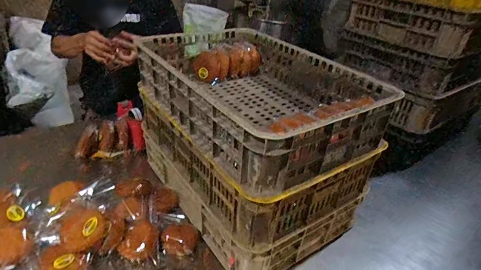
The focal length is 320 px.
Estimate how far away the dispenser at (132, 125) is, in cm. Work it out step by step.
Edge pixels: (123, 101), (138, 151)
True span ≈ 18.4 cm
Span in pixels = √((138 − 123)² + (151 − 101)²) = 52 px
Distance from the camera = focal length × true span ÷ span in pixels = 320 × 18.4 ÷ 52 = 113.2 cm
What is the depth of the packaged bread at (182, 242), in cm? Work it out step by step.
Edge pixels: (160, 238), (199, 238)
True span ≈ 9.8 cm
Span in pixels = 199 − 160 = 39 px
Distance from the camera = focal length × true span ÷ span in pixels = 320 × 9.8 ÷ 39 = 80.4 cm
